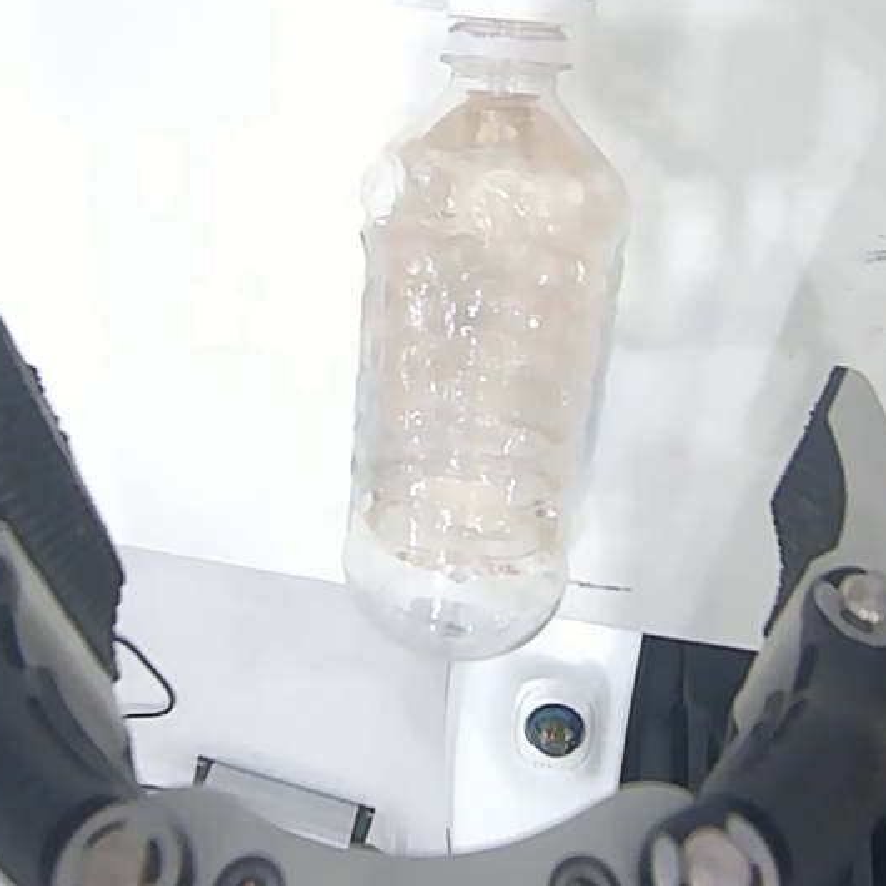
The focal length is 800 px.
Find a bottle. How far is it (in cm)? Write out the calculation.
Position in the image: (482, 348)
Endpoints: (471, 660), (506, 19)
Apparent span = √((506 - 471)² + (660 - 19)²) = 642 px
True span ≈ 16.8 cm
Depth = focal length · true span / apparent span = 800 · 16.8 / 642 = 20.9 cm
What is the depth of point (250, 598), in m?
1.125
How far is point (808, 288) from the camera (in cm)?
23.2
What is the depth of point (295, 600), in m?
1.116
